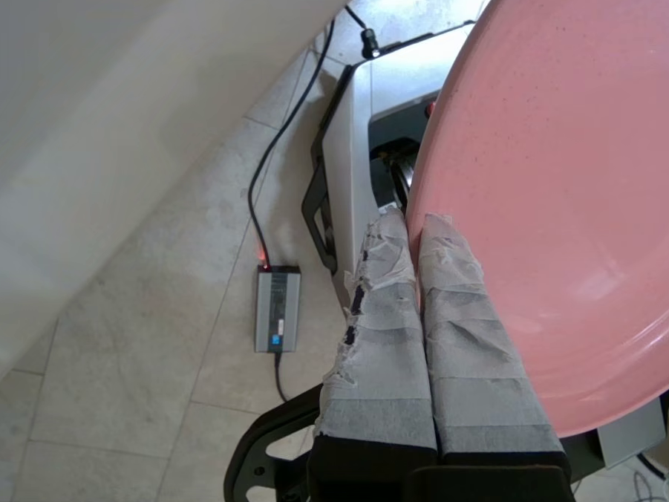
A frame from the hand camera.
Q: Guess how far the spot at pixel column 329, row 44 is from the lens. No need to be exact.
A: The depth is 103 cm.
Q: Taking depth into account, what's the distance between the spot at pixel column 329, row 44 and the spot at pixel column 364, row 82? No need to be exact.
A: I'd say 23 cm.
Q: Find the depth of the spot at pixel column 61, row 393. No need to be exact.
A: Approximately 118 cm.
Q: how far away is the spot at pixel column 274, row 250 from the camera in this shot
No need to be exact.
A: 116 cm or so.
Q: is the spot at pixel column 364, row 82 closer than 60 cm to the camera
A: no
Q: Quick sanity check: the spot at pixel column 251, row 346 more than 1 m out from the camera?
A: yes
